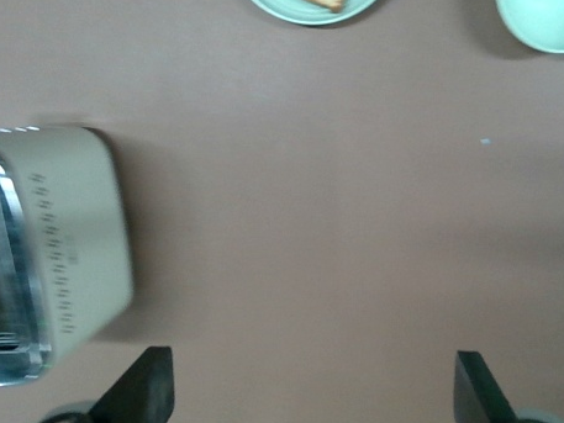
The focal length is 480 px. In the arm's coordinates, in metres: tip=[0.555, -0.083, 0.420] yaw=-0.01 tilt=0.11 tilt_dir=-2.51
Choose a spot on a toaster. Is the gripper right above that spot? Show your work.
Toaster: at (40, 246)
Spot straight below the gripper: (367, 193)
Error right in the picture: about -0.309 m
Error up in the picture: about -0.024 m
Picture right, in the arm's axes = (cos(yaw), sin(yaw)) = (cos(-0.01), sin(-0.01)) = (1.000, -0.010)
Picture up, in the arm's axes = (-sin(yaw), cos(yaw)) = (0.010, 1.000)
Move = error right * picture right + error up * picture up = -0.309 * (1.000, -0.010) + (-0.024) * (0.010, 1.000) = (-0.309, -0.021) m
Goal = tip + move = (0.555, -0.083) + (-0.309, -0.021) = (0.246, -0.104) m
Distance to move = sqrt((-0.309)^2 + (-0.021)^2) = 0.310 m
Lined up (within 0.02 m)? 0.310 >= 0.02, so no
